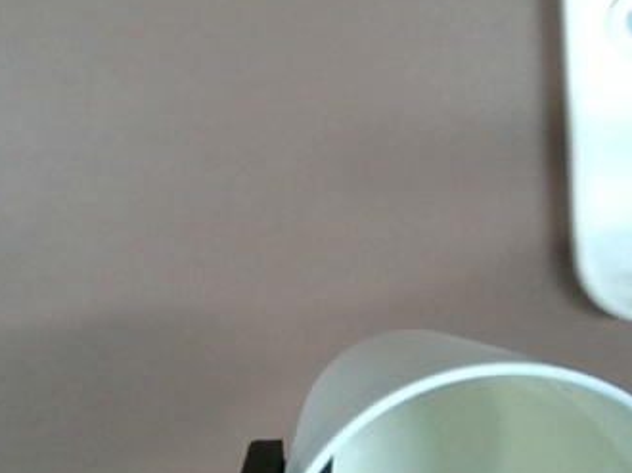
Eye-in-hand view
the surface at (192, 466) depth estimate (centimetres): 34
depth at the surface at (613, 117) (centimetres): 33
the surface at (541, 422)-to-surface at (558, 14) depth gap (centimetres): 13
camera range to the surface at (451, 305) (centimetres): 34
